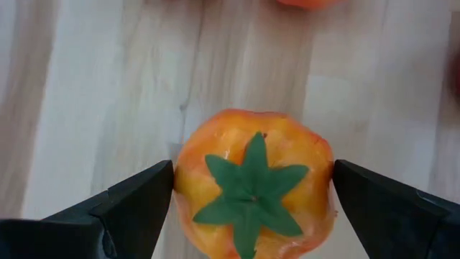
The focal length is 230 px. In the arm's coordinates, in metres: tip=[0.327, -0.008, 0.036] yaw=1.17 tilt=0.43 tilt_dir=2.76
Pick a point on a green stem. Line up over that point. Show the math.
Green stem: at (253, 150)
Going straight down, the gripper lands at: (253, 172)
Error right in the image ≈ -0.001 m
Error up in the image ≈ 0.010 m
Image right, in the arm's axes = (cos(yaw), sin(yaw)) = (cos(1.17), sin(1.17)) = (0.390, 0.921)
Image up, in the arm's axes = (-sin(yaw), cos(yaw)) = (-0.921, 0.390)
Move = error right · image right + error up · image up = -0.001 · (0.390, 0.921) + 0.010 · (-0.921, 0.390) = (-0.010, 0.003) m
Target = tip + move = (0.327, -0.008) + (-0.010, 0.003) = (0.317, -0.005) m
Length of the move = √((-0.010)² + 0.003²) = 0.010 m
Lined up to begin with (within 0.02 m)? 0.010 < 0.02, so yes
